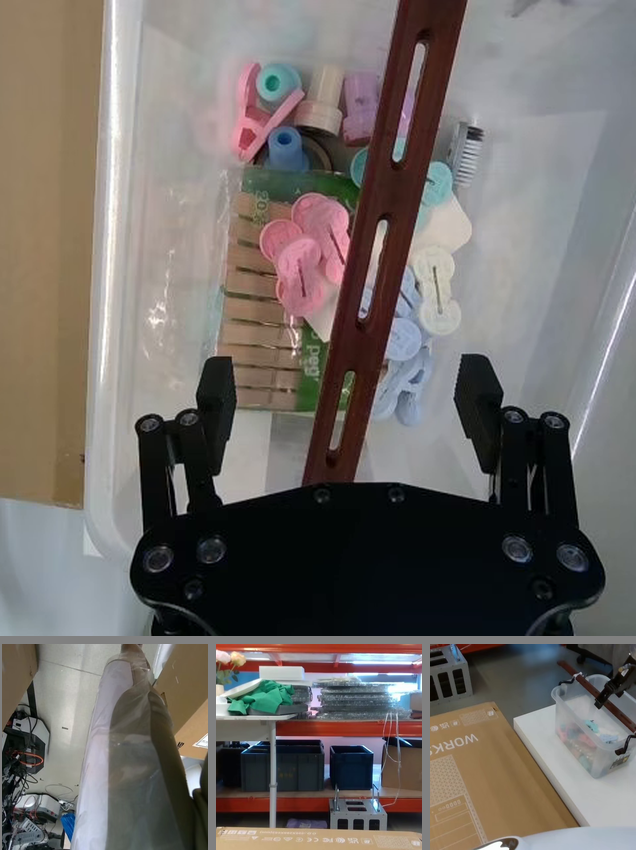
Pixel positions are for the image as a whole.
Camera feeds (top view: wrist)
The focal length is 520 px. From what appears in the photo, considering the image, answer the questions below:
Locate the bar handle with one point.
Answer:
(399,172)

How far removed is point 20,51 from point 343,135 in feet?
0.722

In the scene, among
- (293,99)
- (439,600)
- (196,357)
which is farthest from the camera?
(196,357)

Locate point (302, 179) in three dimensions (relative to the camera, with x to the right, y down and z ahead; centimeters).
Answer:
(-0.9, -8.5, 32.1)

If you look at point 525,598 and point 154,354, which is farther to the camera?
point 154,354

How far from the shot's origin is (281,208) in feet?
1.056

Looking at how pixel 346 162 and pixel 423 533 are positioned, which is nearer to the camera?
pixel 423 533

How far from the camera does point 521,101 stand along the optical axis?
0.327 meters

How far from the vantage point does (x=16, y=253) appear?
37.8 cm

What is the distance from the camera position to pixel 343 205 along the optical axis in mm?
322

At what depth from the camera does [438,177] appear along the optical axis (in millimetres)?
321

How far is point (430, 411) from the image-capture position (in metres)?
0.378

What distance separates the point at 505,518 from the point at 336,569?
40 millimetres

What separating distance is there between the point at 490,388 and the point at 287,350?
20.2cm

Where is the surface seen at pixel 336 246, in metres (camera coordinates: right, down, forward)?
(0.011, -0.044, 0.317)

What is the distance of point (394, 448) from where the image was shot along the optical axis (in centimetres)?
39.1

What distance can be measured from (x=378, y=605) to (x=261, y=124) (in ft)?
0.899

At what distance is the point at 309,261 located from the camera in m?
0.317
